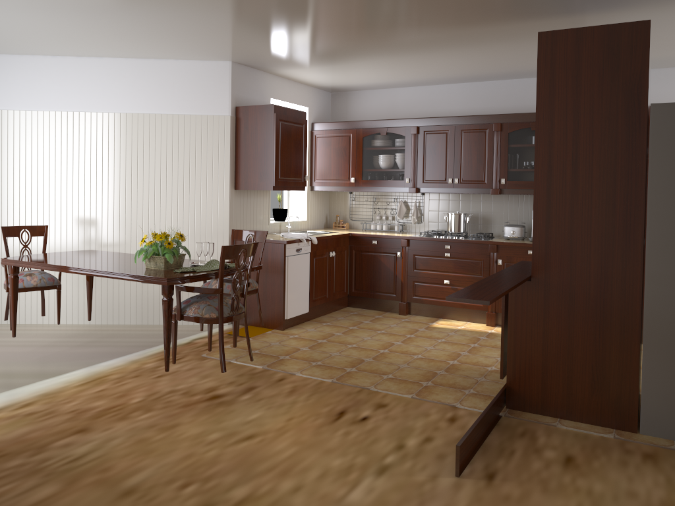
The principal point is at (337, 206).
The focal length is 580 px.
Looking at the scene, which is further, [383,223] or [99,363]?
[383,223]

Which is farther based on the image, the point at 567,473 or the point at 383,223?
the point at 383,223

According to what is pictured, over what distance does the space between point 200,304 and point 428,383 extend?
5.20ft

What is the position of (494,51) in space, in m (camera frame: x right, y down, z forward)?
(1.31, -1.29, 4.84)

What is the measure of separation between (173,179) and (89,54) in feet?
4.34

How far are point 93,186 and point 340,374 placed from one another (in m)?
2.93

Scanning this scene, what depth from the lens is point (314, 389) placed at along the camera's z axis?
3.73m

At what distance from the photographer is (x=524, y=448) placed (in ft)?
9.58

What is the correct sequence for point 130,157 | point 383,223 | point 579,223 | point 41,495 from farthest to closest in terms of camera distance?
point 383,223
point 130,157
point 579,223
point 41,495

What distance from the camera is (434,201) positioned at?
6.43m

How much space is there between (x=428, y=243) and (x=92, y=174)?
3.27m

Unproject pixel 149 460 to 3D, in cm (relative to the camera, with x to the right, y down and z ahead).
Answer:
(-88, 119, 272)

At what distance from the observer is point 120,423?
313 cm

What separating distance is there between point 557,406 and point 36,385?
10.5 ft

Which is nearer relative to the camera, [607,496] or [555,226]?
[607,496]

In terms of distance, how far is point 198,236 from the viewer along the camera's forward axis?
17.7ft

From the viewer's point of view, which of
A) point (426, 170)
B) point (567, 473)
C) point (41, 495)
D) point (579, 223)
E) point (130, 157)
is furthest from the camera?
point (426, 170)

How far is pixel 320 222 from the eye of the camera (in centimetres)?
689

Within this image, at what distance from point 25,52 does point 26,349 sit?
259 centimetres

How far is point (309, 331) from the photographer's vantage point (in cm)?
523

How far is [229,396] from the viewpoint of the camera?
11.7ft

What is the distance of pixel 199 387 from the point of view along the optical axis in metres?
3.72

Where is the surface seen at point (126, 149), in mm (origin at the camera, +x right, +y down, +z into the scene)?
(-1939, -519, 5347)
